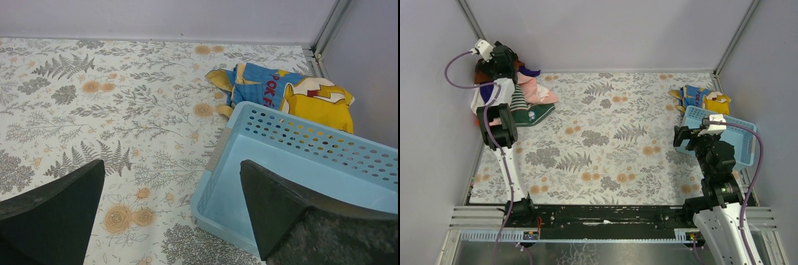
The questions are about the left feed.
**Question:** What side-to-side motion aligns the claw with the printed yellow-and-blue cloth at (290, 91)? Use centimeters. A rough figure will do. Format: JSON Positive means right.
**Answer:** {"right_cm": 23}

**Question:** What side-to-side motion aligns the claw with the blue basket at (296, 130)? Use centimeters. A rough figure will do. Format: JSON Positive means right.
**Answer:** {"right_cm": 20}

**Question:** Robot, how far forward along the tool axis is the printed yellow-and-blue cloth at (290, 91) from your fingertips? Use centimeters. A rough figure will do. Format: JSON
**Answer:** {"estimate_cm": 28}

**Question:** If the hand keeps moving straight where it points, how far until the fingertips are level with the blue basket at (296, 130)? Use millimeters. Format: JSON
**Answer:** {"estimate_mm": 169}

